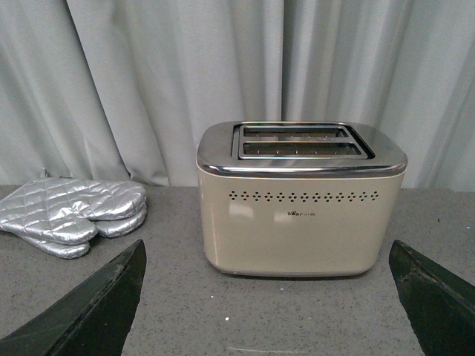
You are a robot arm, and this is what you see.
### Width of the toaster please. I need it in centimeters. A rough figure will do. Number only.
23

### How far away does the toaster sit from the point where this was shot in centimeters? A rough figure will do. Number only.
33

